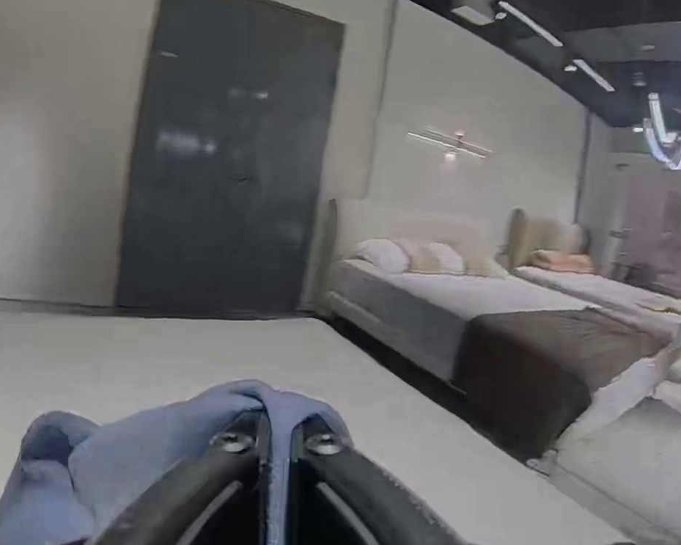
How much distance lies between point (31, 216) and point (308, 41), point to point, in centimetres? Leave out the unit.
231.3

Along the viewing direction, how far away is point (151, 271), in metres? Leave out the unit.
2.646

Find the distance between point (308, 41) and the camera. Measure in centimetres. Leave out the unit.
280.0

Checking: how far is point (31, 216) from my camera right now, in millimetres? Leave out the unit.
2114

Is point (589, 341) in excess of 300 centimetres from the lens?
No

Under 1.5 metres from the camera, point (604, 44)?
No

